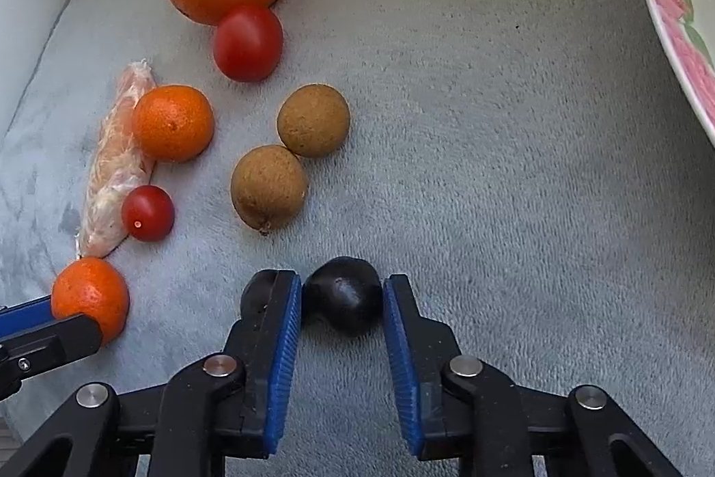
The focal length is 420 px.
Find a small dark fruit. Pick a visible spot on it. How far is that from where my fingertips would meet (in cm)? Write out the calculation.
Where the fingertips would meet: pixel (340, 295), depth ~ 12.9 cm
Small dark fruit: pixel (343, 292), depth ~ 11.6 cm
Forward = object depth - fingertip depth = 11.6 - 12.9 = -1.3 cm
Right of the fingertips ~ 0.1 cm
Down from the fingertips ~ -0.5 cm
Straight-line distance = sqrt(forward**2 + right**2 + down**2) = sqrt((-1.3)**2 + 0.1**2 + (-0.5)**2) = 1.4 cm
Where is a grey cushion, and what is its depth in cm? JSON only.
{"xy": [529, 162], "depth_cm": 12.0}
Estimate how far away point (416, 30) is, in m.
0.15
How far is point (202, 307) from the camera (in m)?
0.15
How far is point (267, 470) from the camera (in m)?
0.12
